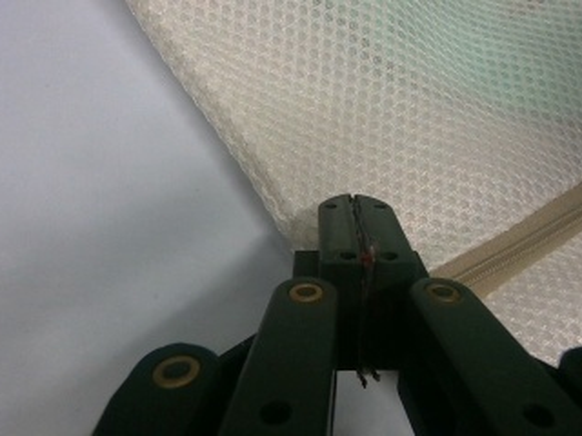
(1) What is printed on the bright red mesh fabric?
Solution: The mesh fabric is off-white, not bright red, and no print is visible on it.
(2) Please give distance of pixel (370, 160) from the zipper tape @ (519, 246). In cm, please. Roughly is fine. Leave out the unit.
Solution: 5
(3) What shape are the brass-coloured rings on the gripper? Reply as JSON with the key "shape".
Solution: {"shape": "round"}
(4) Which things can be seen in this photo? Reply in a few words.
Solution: Mesh fabric bag, zipper, dark gripper, pale surface
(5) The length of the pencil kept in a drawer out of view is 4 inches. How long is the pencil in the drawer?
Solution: The pencil in the drawer is 4 inches long.
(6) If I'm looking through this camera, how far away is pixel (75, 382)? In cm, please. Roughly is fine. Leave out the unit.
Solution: 10
